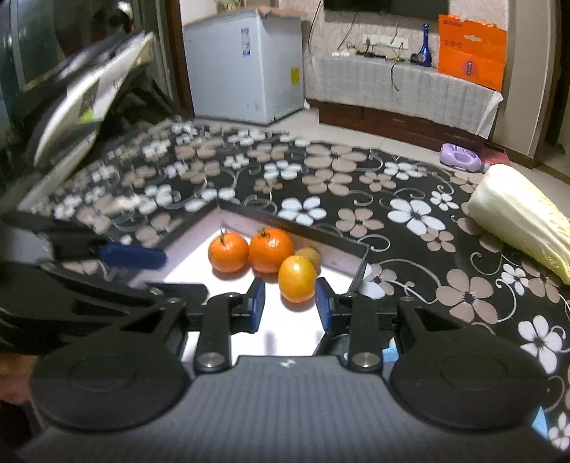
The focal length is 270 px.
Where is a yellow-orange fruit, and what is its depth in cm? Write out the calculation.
Position in the image: (298, 280)
Edge pixels: (293, 303), (300, 256)
Span in the image = sqrt((300 - 293)^2 + (303 - 256)^2) = 48 px
Actual span ≈ 3.9 cm
Distance = focal length * actual span / span in the image = 270 * 3.9 / 48 = 21.9 cm
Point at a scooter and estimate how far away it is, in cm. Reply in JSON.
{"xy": [82, 93], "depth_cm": 71.9}
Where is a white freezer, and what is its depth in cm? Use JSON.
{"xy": [246, 64], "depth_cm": 159.0}
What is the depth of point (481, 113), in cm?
115.1
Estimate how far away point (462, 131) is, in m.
1.287
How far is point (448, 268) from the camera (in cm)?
23.9
